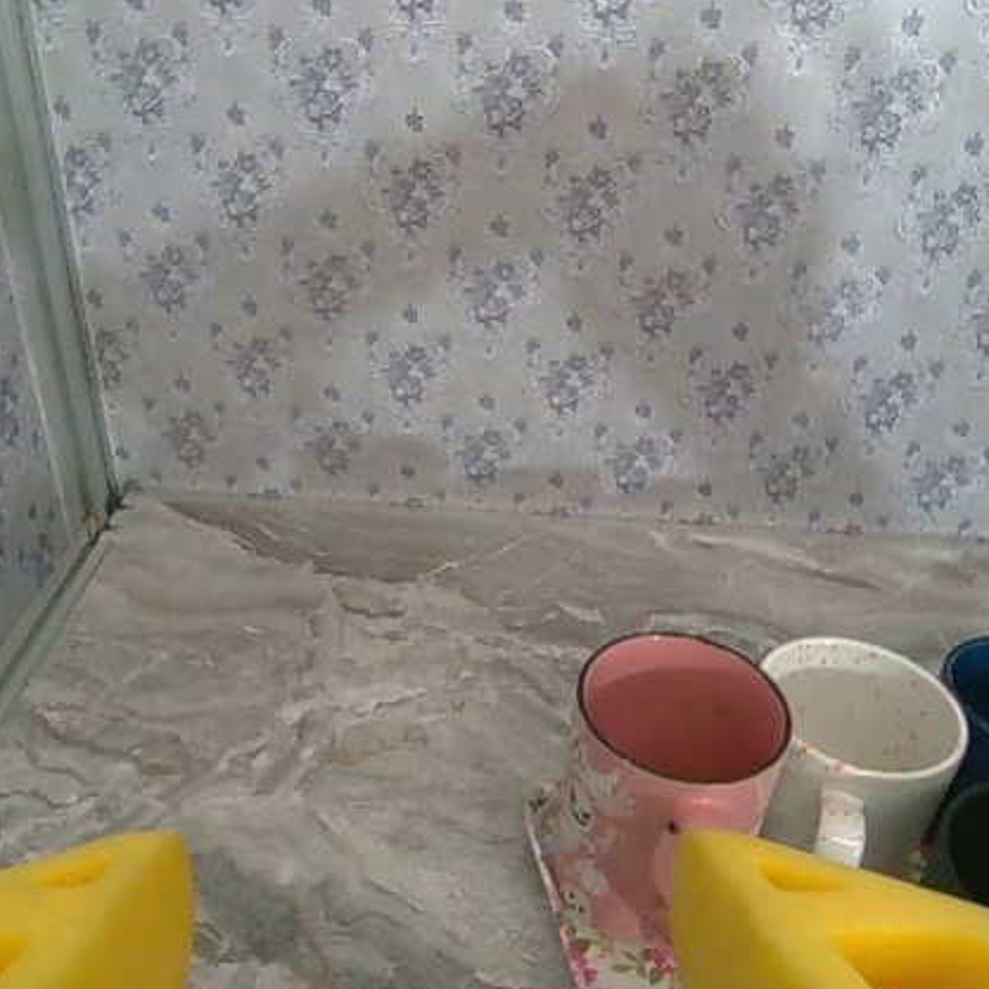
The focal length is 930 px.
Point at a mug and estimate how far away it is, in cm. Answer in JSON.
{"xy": [679, 722], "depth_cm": 42.3}
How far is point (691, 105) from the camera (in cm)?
57.2
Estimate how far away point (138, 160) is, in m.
0.618
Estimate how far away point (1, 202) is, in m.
0.604
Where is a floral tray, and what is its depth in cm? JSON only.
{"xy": [627, 983], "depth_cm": 40.3}
